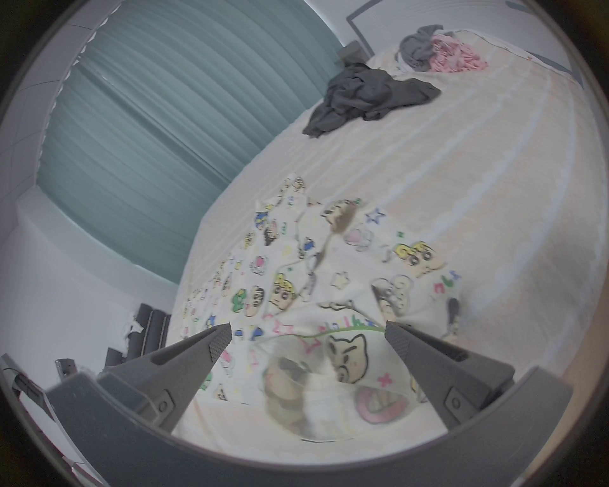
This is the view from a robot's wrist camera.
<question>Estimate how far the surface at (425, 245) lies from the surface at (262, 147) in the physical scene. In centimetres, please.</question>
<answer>155.2 cm</answer>
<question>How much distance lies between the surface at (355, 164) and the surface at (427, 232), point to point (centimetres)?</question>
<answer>19.0 cm</answer>
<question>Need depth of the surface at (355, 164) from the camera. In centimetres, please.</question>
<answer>27.4 cm</answer>
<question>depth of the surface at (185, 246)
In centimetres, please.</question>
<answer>174.1 cm</answer>
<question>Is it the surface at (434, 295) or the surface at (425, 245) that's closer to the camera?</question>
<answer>the surface at (434, 295)</answer>
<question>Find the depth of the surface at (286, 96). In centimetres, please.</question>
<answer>111.8 cm</answer>
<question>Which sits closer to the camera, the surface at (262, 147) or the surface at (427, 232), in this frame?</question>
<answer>the surface at (427, 232)</answer>
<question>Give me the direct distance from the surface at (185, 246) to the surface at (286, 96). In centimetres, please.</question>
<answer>195.5 cm</answer>
